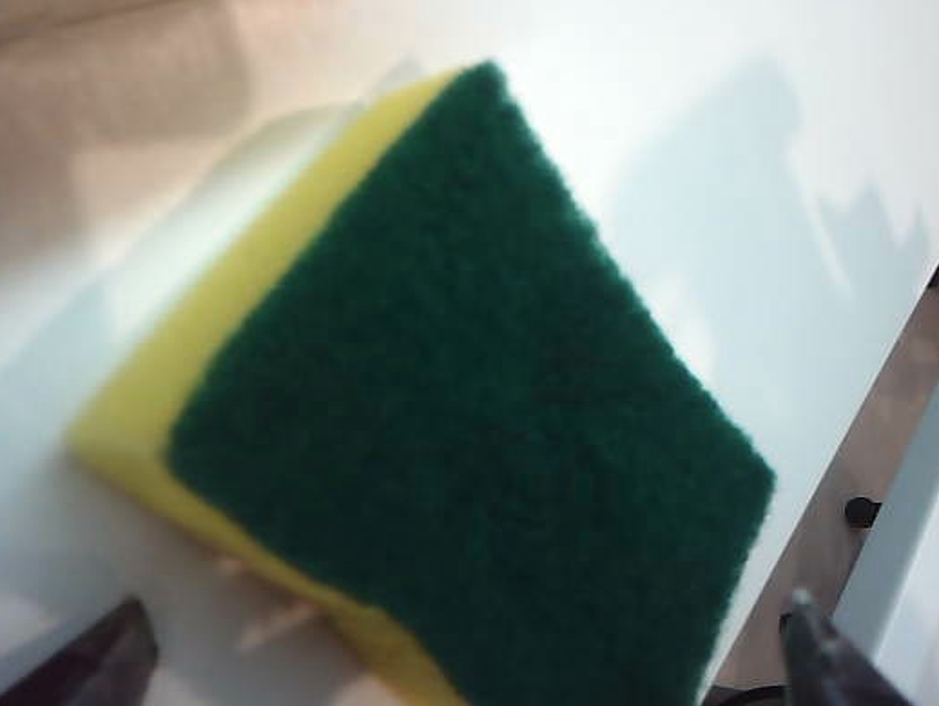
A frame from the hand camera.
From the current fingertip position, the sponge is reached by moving 0.7 centimetres left, 1.8 centimetres up and 1.9 centimetres forward.
